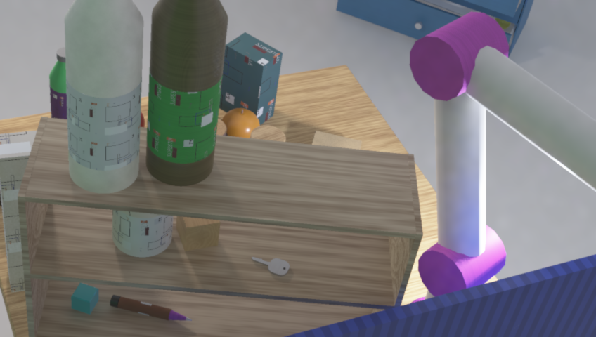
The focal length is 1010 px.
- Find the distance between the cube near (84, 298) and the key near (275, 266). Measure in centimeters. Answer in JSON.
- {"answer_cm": 29}
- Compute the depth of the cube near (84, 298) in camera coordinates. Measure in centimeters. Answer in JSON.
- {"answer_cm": 147}
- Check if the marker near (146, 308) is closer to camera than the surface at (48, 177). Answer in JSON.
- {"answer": false}
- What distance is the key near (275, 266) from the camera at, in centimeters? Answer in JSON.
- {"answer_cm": 140}
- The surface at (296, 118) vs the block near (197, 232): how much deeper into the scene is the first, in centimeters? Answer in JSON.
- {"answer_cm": 73}
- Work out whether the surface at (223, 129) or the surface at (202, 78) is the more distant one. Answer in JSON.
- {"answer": "surface at (223, 129)"}
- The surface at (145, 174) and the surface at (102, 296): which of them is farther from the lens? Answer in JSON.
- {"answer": "surface at (102, 296)"}
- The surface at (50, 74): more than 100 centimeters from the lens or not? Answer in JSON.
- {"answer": true}
